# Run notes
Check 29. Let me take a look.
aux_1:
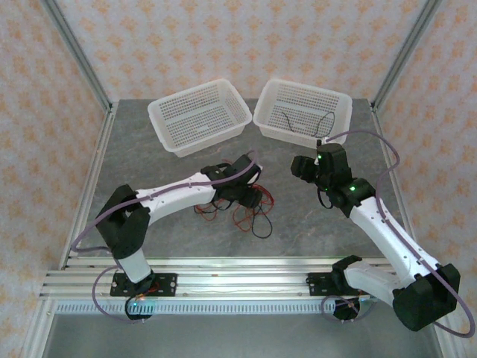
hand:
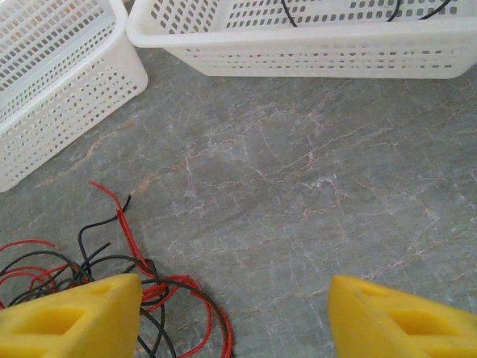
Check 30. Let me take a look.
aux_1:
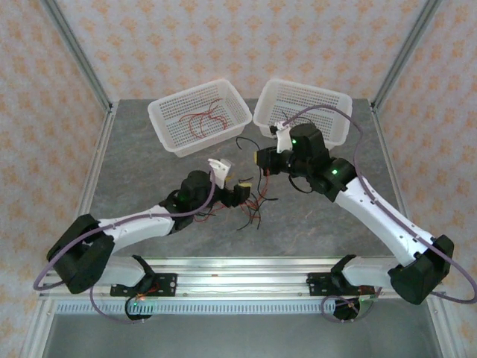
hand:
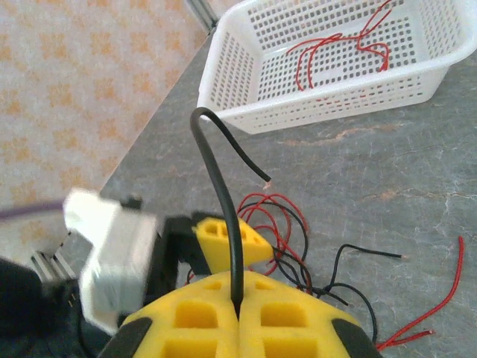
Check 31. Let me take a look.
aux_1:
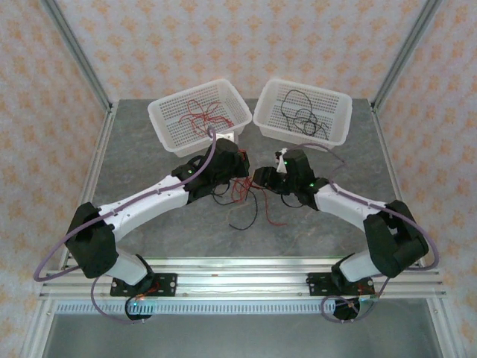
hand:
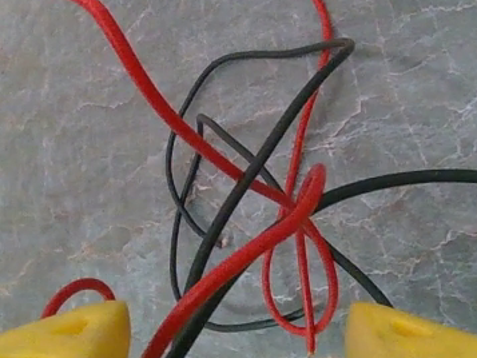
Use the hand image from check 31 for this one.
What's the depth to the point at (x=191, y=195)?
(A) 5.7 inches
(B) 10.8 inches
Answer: (B)
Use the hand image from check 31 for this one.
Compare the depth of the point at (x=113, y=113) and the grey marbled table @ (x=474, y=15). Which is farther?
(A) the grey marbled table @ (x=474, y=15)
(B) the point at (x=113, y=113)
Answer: (B)
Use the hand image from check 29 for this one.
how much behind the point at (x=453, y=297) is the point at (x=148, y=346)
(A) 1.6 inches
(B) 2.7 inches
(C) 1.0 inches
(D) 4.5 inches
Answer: (B)
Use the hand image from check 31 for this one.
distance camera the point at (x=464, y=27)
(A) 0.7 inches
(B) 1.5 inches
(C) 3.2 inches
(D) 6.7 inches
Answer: (D)
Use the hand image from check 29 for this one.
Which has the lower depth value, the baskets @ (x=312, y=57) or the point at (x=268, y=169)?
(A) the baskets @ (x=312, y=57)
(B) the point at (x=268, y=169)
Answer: (A)
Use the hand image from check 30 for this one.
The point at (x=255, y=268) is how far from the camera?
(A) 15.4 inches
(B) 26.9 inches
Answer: (A)
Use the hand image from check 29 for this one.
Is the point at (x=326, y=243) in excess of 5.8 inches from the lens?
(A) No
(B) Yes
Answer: (B)
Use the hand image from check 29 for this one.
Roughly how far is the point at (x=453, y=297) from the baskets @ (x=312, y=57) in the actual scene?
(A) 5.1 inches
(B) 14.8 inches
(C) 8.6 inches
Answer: (C)
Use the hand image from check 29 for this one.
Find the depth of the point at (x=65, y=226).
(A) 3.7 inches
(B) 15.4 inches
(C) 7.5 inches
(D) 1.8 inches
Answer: (B)
